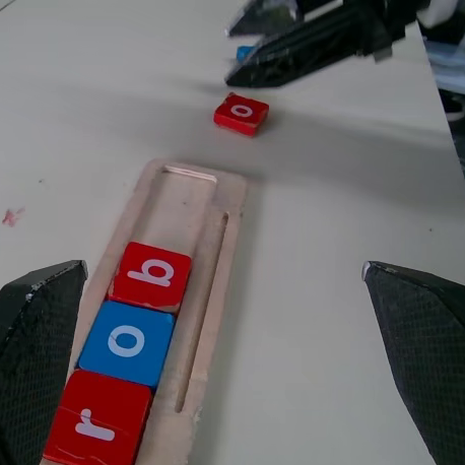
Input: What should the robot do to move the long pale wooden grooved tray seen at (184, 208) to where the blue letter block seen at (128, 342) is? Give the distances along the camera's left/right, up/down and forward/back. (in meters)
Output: left 0.021m, down 0.058m, back 0.051m
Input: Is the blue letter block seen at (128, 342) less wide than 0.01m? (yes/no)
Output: no
